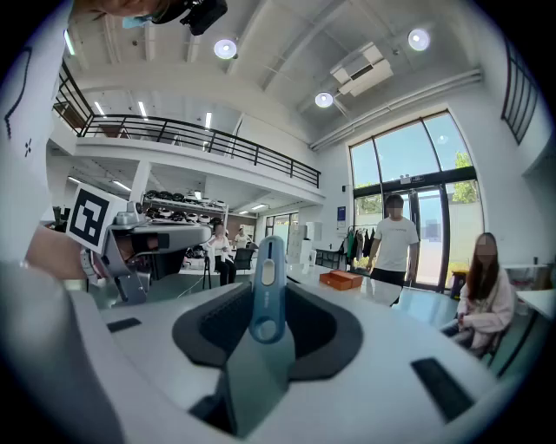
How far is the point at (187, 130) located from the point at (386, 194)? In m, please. 5.44 metres
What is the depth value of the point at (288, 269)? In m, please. 1.38 metres
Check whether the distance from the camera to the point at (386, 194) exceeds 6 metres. No
